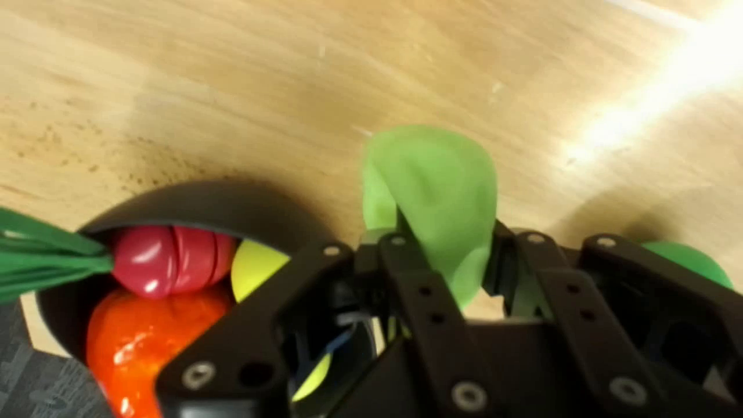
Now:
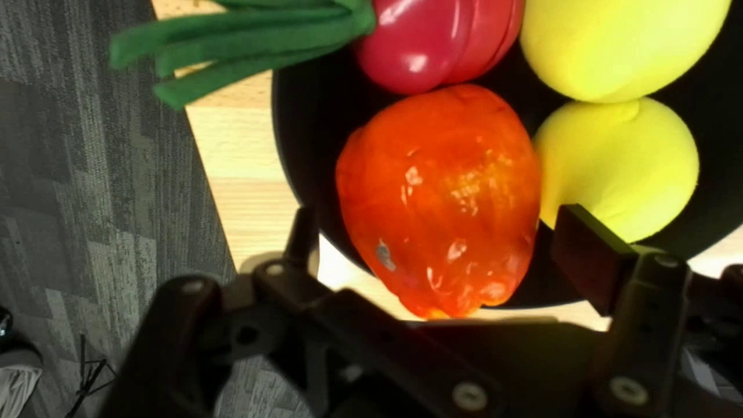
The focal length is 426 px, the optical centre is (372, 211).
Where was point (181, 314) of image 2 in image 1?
on the gripper
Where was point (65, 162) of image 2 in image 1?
out of view
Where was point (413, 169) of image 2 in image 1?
[127, 359]
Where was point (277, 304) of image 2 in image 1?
on the gripper
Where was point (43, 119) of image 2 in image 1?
out of view
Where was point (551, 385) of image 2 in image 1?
on the gripper
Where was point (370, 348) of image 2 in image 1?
on the gripper
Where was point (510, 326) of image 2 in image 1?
on the gripper
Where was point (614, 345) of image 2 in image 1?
on the gripper
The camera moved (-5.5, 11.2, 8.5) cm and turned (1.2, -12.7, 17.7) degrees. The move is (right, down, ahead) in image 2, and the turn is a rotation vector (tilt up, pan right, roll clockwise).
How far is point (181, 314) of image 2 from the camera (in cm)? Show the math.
Same point in image 1: it moves with the camera, so can't triangulate
Depth ≈ 9.2 cm
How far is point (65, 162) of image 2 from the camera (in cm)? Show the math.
Same point in image 1: out of view, so can't triangulate
Depth ≈ 122.1 cm
